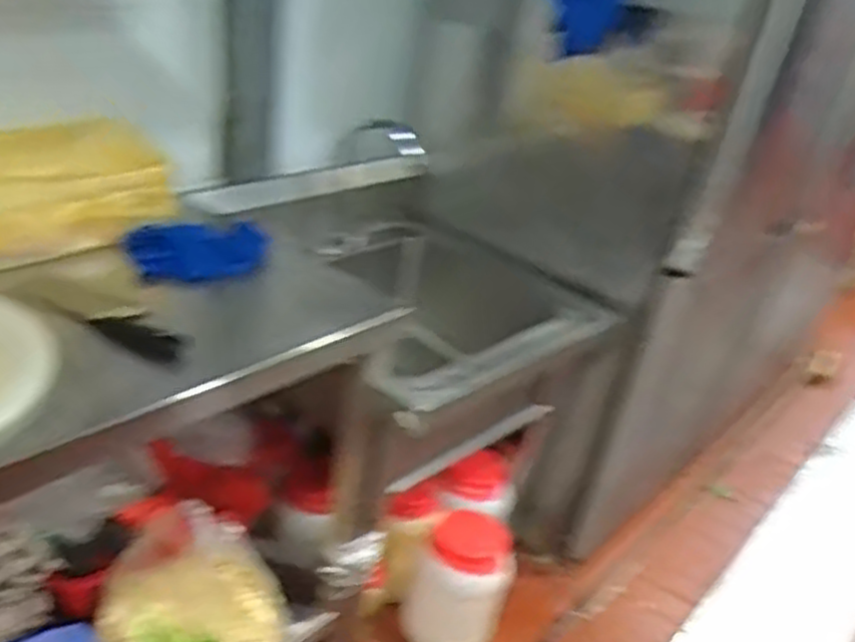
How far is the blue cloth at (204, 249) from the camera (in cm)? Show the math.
Edges: (123, 250), (268, 247)
Actual size: about 22.0 cm
Size in pixels = sqrt((268 - 123)^2 + (250 - 247)^2) = 145 px
Focal length: about 800 px
Distance = focal length * actual size / size in pixels = 800 * 22.0 / 145 = 121.4 cm
